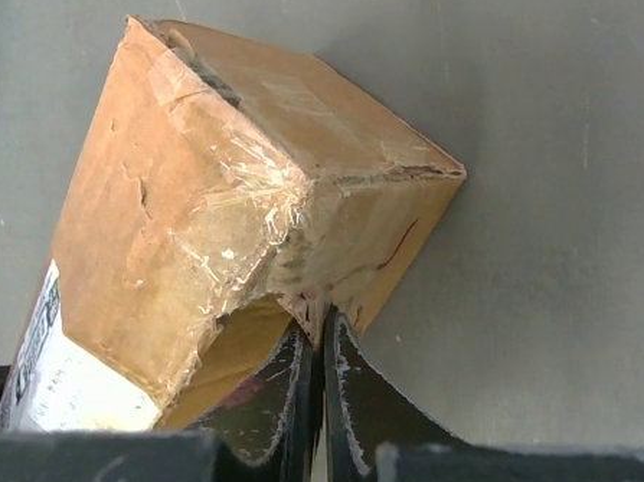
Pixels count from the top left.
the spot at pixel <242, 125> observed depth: 4.7 inches
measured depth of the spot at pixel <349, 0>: 7.2 inches
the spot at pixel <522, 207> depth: 6.1 inches
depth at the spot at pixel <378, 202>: 5.2 inches
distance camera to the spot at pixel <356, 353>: 4.4 inches
